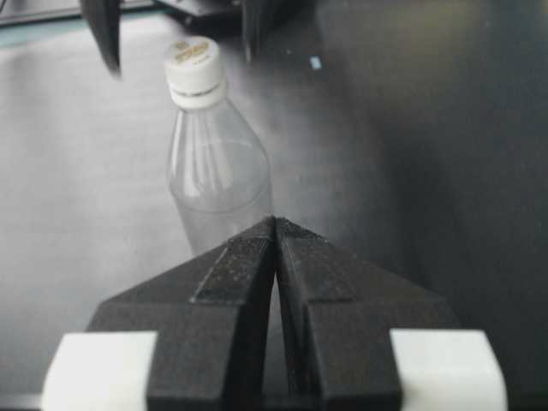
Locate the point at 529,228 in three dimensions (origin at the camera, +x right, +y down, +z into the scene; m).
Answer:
(0.211, 0.012, 0.454)

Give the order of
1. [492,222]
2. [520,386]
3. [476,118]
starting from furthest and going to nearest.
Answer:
[476,118] → [492,222] → [520,386]

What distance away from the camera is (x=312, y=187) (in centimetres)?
51.1

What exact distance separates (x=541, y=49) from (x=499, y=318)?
13.71 inches

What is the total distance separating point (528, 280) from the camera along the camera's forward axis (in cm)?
42.3

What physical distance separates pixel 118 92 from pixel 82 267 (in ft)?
0.796

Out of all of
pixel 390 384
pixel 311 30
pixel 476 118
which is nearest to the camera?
pixel 390 384

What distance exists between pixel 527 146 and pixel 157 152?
0.355 meters

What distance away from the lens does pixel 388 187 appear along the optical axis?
1.645ft

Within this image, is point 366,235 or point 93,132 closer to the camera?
point 366,235

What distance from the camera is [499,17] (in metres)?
0.653

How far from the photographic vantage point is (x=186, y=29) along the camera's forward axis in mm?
711

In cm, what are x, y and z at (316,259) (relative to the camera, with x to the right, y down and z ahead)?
(0.9, 0.9, 11.2)

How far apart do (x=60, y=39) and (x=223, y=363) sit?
2.445ft

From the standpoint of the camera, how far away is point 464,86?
578mm

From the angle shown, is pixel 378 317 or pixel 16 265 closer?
pixel 378 317

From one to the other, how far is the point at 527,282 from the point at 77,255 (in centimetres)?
37.2

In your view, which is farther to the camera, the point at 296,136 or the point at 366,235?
the point at 296,136

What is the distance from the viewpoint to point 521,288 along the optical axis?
41.9 centimetres

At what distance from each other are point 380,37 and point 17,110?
1.406 feet

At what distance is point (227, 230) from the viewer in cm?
38.1

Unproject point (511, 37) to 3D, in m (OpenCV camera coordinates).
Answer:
(0.271, -0.199, 0.625)

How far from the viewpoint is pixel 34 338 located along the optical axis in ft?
1.442
